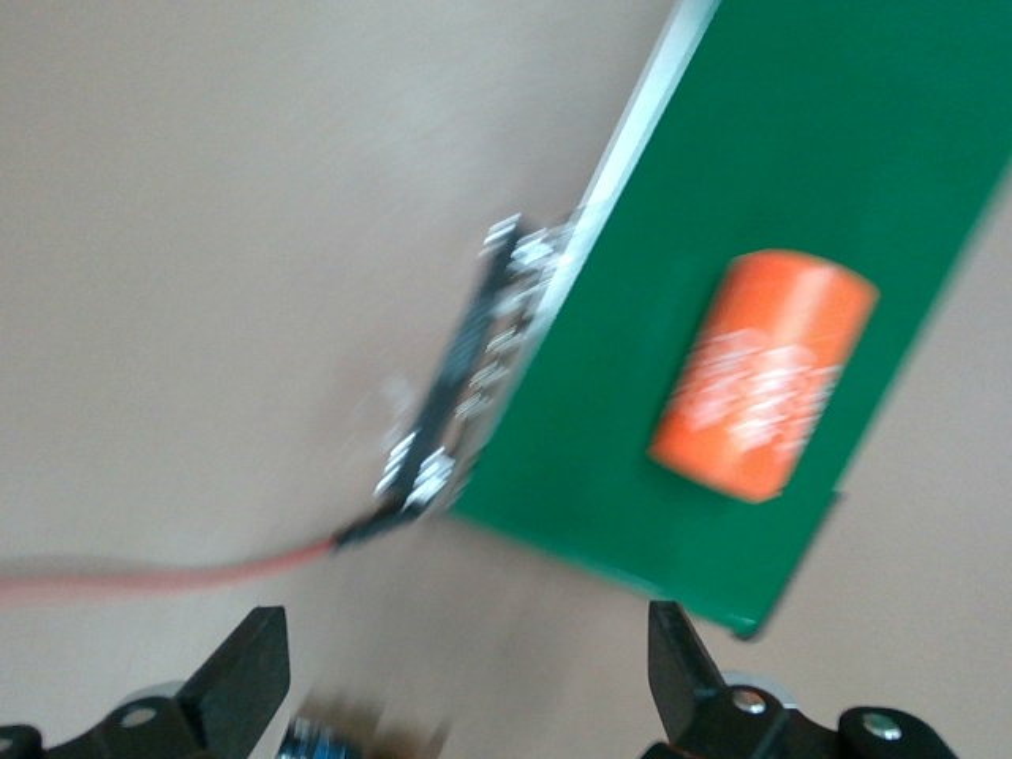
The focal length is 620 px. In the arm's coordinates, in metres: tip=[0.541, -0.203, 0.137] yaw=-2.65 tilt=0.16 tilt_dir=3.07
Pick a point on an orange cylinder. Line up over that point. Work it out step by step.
Orange cylinder: at (781, 331)
Spot straight below the gripper: (458, 509)
Gap right in the image ~ 0.119 m
Gap up in the image ~ 0.069 m
Image right, in the arm's axes = (cos(yaw), sin(yaw)) = (cos(-2.65), sin(-2.65)) = (-0.882, -0.472)
Image up, in the arm's axes = (-sin(yaw), cos(yaw)) = (0.472, -0.882)
Move = gap right * image right + gap up * image up = 0.119 * (-0.882, -0.472) + 0.069 * (0.472, -0.882) = (-0.072, -0.117) m
New position = tip + move = (0.541, -0.203) + (-0.072, -0.117) = (0.469, -0.320) m
Length of the move = sqrt((-0.072)**2 + (-0.117)**2) = 0.137 m
Lined up already (within 0.02 m)? 0.137 >= 0.02, so no
